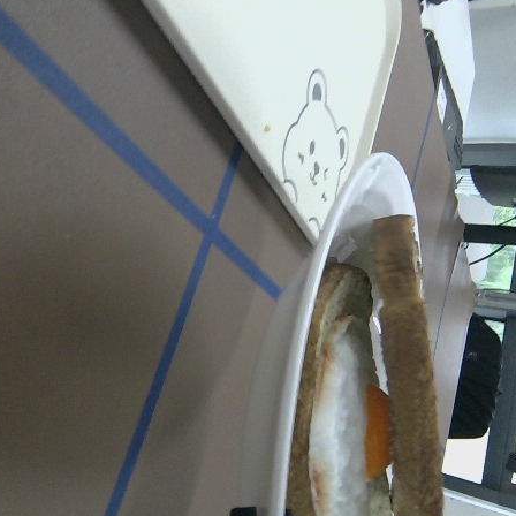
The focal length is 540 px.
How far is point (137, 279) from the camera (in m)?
0.25
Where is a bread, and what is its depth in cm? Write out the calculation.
Location: (406, 342)
Opposite edges: (386, 373), (433, 369)
Span in the image = sqrt((433 - 386)^2 + (373 - 369)^2) = 47 px
True span ≈ 1.7 cm
Depth = focal length * true span / span in the image = 540 * 1.7 / 47 = 19.5 cm
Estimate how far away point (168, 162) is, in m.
0.26
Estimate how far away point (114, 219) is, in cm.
23.4
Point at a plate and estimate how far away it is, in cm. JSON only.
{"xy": [378, 191], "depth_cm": 21.2}
